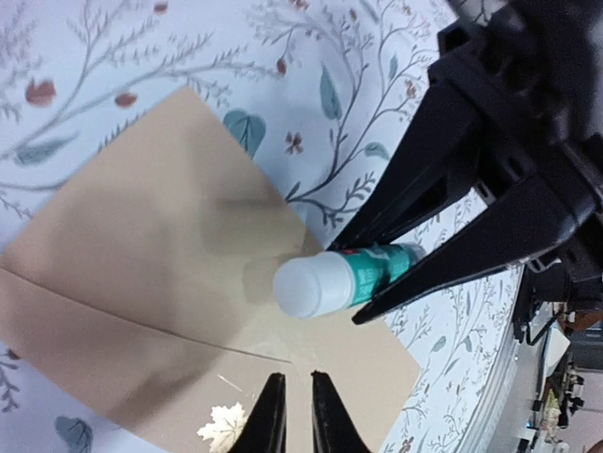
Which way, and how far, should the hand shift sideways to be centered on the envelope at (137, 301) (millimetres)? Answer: For the envelope at (137, 301): 53 millimetres to the left.
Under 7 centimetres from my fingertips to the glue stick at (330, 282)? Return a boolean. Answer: true
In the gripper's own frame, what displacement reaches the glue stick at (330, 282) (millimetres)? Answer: The fingertips will meet the glue stick at (330, 282) after a gripper-frame move of 8 millimetres to the right, 35 millimetres up and 9 millimetres forward.
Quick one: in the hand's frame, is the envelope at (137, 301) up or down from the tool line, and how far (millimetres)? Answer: The TCP, moving up or down in the gripper frame to center on the envelope at (137, 301), needs to go 23 millimetres up.
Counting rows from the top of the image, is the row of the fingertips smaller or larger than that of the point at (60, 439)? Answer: The row number is smaller for the fingertips.
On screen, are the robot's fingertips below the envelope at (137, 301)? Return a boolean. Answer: True.
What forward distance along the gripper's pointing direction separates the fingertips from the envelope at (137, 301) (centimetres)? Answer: 1.2 centimetres in the pointing direction.
